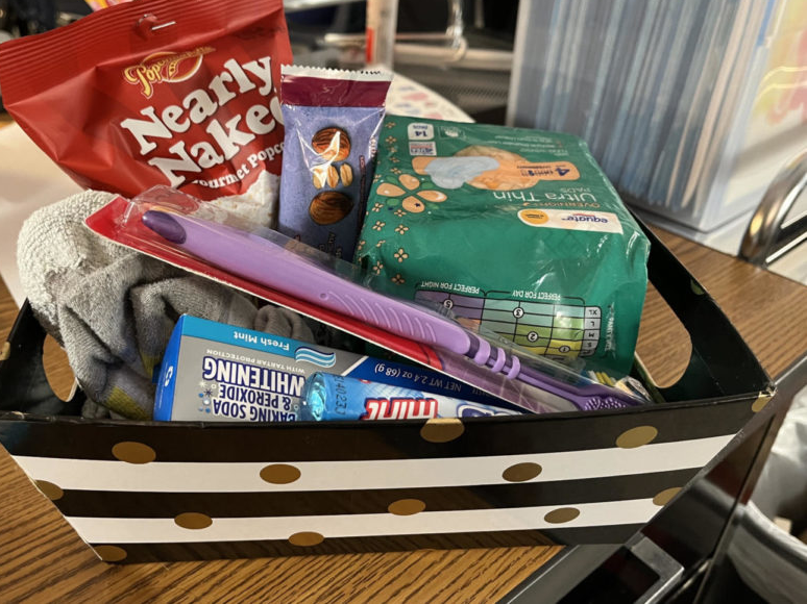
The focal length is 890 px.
[INFO] depth at the green feminine pad package seen at 506,236: 35.4 cm
[INFO] the red popcorn bag seen at 163,93 / the black and white striped basket seen at 374,460 distance: 19.8 cm
[INFO] distance camera to the purple toothbrush seen at 367,305: 31.9 cm
[INFO] the blue toothpaste packaging seen at 268,375 depth from viewpoint: 31.5 cm
[INFO] depth at the black and white striped basket seen at 374,460: 29.6 cm
